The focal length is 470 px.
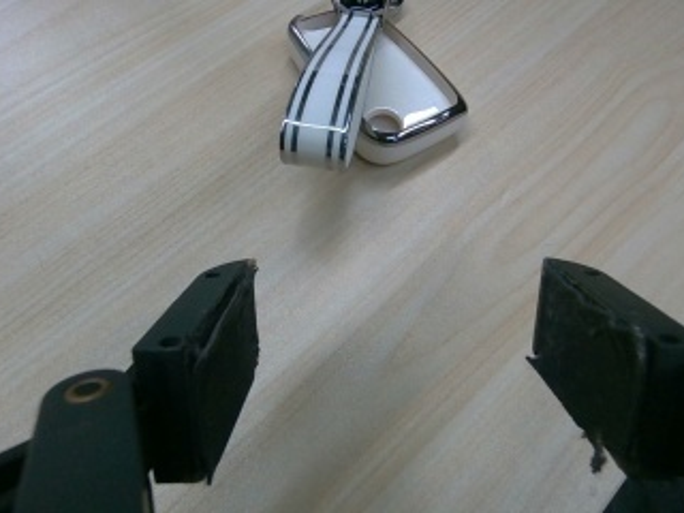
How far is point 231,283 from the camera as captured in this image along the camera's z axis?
0.087 metres

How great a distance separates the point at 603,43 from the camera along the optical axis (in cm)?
18.5

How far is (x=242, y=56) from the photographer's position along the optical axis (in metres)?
0.178

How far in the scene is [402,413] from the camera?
5.00 inches

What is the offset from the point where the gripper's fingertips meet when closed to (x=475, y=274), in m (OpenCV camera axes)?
(0.027, -0.002, 0.031)

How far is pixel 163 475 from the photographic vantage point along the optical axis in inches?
2.79

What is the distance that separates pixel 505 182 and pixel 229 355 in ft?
0.378

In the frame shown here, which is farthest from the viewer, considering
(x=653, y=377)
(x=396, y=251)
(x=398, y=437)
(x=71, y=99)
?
(x=71, y=99)

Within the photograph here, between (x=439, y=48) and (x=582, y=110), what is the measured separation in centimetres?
6.0

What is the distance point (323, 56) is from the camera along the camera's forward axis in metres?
0.132

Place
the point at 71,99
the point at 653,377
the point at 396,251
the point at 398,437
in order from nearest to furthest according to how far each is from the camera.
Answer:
the point at 653,377, the point at 398,437, the point at 396,251, the point at 71,99

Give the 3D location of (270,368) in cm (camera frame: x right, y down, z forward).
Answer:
(-2.0, 3.2, 13.2)

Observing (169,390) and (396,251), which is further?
(396,251)

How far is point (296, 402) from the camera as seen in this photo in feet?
0.420

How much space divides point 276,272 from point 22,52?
0.438ft

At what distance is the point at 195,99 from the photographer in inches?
6.69

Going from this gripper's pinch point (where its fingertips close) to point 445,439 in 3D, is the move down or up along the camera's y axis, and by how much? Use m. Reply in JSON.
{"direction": "down", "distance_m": 0.042}

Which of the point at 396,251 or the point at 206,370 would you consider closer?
the point at 206,370

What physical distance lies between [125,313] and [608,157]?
0.169 m

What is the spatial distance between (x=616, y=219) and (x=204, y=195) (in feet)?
0.452

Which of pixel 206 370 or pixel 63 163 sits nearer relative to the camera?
pixel 206 370

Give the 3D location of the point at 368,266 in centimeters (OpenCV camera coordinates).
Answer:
(0.8, 0.3, 14.4)

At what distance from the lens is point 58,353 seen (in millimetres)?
133

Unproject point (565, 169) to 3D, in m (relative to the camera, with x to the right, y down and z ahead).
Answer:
(0.079, -0.030, 0.160)

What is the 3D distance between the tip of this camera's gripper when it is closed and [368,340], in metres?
0.029

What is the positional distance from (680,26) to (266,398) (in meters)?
0.223

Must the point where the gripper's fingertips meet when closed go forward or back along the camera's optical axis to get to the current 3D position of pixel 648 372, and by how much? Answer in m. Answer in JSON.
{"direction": "back", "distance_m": 0.049}
